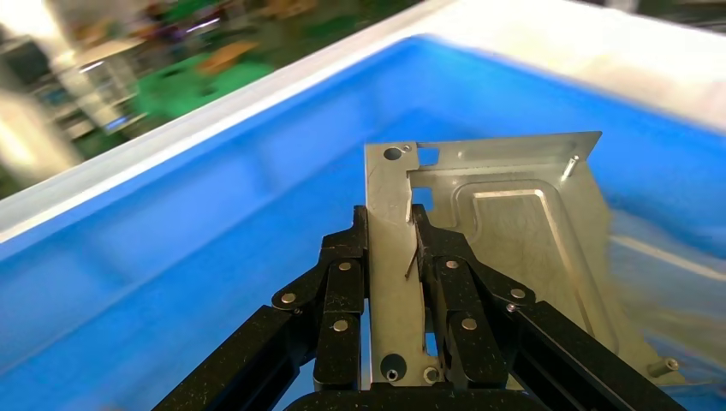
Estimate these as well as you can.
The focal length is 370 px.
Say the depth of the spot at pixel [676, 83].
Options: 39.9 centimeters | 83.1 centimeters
39.9 centimeters
